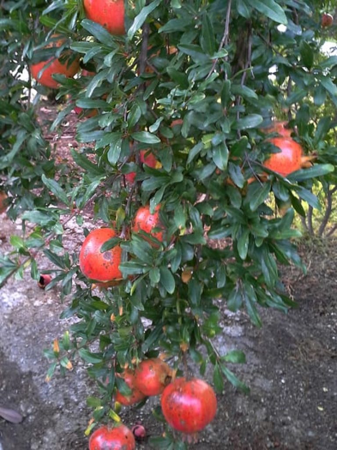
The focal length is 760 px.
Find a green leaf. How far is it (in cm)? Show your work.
Pixel: (311, 172)
Opposite edges: (287, 178), (334, 167)
Apparent span = √((334 − 287)² + (178 − 167)²) = 48 px
Actual span ≈ 6.4 cm
Distance from the camera = focal length × actual span / apparent span = 760 × 6.4 / 48 = 101.3 cm
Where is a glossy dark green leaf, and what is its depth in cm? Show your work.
Pixel: (55, 189)
Opposite edges: (42, 174), (69, 205)
Apparent span = √((69 − 42)² + (205 − 174)²) = 41 px
Actual span ≈ 6.3 cm
Distance from the camera = focal length × actual span / apparent span = 760 × 6.3 / 41 = 116.8 cm
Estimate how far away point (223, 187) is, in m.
1.085
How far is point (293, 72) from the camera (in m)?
1.143
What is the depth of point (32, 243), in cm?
112.4
